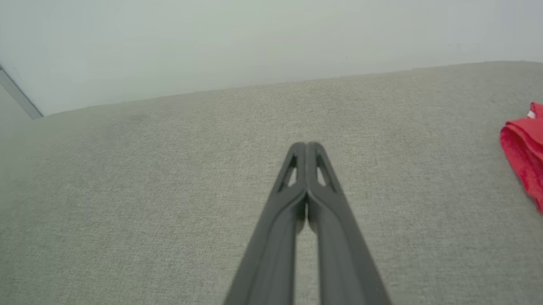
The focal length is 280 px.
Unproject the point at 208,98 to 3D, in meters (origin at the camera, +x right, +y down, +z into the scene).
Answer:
(-0.112, -0.098, 0.504)

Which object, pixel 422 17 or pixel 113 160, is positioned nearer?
pixel 113 160

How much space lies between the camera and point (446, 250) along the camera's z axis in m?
0.20

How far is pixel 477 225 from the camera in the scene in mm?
210

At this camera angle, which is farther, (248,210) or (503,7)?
(503,7)

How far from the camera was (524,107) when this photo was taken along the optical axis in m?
0.29

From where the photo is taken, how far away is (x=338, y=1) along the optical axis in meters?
0.53

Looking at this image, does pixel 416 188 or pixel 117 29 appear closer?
pixel 416 188

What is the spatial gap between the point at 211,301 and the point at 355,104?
0.946ft

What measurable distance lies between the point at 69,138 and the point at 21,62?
0.52m

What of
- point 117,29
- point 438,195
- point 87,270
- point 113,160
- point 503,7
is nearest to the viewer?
point 438,195

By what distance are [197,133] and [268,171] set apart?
5.78 inches

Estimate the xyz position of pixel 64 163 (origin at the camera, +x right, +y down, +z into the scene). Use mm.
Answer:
(-302, 16, 431)

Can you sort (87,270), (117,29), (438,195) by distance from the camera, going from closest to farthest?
(438,195)
(87,270)
(117,29)

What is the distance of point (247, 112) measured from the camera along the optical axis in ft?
1.38

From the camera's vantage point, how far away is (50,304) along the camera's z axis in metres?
0.26

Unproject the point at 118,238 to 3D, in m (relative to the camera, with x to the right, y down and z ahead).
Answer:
(-0.151, 0.085, 0.292)

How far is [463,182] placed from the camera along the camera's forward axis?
23.9 cm

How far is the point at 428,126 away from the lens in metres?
0.30

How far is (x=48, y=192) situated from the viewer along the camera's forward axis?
15.03 inches

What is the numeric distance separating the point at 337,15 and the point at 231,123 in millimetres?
343

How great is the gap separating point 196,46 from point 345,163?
52.2cm

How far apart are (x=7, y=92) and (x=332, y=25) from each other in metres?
0.94
